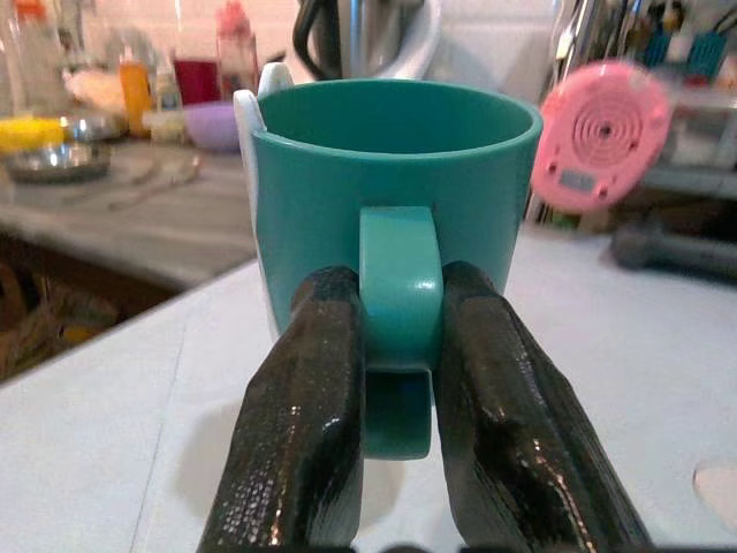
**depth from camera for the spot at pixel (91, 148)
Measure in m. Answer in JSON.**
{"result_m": 0.775}

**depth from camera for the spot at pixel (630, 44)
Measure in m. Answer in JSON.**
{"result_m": 0.619}

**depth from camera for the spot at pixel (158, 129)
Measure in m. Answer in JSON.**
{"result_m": 0.945}

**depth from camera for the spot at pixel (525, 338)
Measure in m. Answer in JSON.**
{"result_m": 0.070}

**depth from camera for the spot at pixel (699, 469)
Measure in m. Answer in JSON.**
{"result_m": 0.235}

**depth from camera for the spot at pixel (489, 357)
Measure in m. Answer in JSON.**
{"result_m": 0.065}

